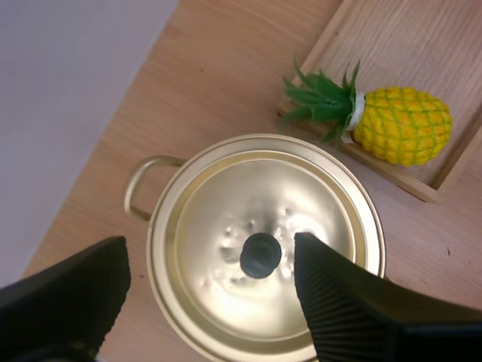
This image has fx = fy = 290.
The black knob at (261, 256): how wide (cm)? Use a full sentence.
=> In reality, the black knob at (261, 256) is 2.5 cm wide.
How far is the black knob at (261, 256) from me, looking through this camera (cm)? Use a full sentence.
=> From the lens, the black knob at (261, 256) is about 18.3 cm away.
